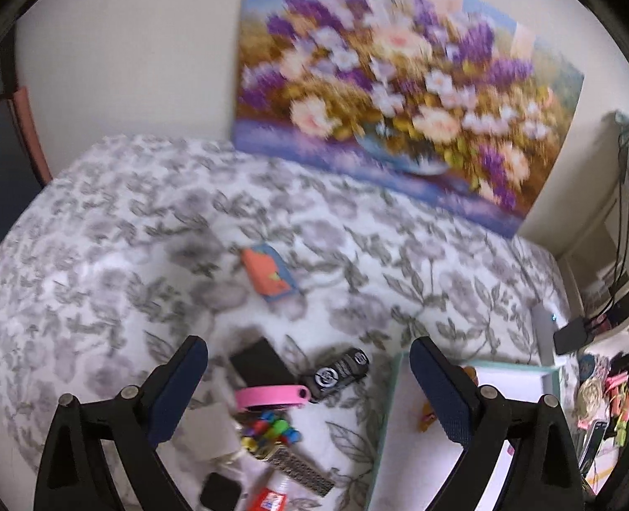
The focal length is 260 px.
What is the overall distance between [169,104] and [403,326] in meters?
0.650

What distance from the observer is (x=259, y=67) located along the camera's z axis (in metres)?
0.345

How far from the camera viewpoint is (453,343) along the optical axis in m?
0.269

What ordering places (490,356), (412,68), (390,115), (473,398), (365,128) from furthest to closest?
(365,128)
(390,115)
(412,68)
(490,356)
(473,398)

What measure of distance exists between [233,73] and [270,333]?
47.8 centimetres

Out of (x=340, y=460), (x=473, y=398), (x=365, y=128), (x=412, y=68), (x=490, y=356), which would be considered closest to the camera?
(x=473, y=398)

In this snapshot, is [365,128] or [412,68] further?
[365,128]

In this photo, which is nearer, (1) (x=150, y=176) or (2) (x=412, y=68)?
(2) (x=412, y=68)

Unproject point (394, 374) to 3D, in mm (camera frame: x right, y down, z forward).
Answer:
(79, 115, 221)

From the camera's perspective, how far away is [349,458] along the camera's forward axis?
0.185 m

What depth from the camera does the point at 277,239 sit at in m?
0.331

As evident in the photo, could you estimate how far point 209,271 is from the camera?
0.966ft

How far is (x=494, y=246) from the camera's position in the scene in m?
0.392

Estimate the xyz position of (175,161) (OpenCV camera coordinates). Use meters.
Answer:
(-0.274, -0.191, 0.432)

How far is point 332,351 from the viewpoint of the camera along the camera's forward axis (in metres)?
0.254

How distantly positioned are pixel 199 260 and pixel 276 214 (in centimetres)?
12.7

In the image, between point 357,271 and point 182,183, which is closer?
point 357,271

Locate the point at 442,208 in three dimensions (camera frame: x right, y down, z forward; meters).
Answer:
(0.237, -0.089, 0.428)

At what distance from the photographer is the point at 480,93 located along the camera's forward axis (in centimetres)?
27.5

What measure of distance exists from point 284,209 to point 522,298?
1.399 feet

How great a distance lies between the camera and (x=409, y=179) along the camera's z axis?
414mm

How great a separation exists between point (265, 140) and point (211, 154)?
116mm

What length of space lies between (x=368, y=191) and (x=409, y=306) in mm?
216
